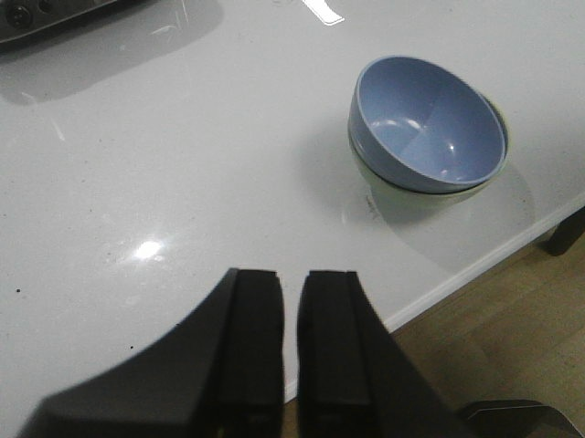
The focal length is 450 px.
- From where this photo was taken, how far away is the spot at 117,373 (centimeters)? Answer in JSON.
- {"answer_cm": 7.2}
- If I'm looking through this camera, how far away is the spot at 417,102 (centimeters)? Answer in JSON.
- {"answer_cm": 42.1}
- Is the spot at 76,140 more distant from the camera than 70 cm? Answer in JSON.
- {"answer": false}
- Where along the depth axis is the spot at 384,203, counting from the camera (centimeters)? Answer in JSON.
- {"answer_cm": 40.8}
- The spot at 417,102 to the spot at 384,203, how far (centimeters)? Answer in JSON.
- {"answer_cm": 10.1}
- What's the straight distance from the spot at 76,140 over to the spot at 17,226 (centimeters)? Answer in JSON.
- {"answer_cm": 10.3}
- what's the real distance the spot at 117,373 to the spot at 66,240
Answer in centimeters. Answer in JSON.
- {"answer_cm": 37.8}
